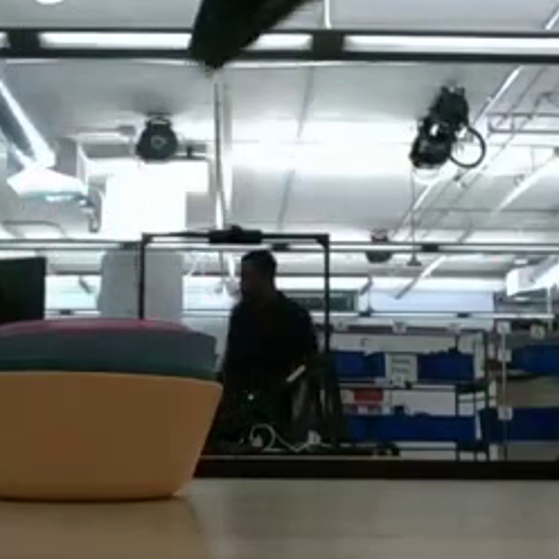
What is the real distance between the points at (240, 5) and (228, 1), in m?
0.006
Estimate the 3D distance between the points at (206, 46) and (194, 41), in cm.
0.7
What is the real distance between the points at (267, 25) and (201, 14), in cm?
5.2
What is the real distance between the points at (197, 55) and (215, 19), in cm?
2.1
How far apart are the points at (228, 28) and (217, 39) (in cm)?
0.8
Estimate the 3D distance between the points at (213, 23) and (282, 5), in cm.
5.7
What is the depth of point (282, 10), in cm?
41.9
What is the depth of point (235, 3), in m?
0.377
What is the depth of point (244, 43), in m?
0.422
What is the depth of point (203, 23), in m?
0.386
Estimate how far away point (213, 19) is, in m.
0.384
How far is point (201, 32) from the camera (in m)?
0.388
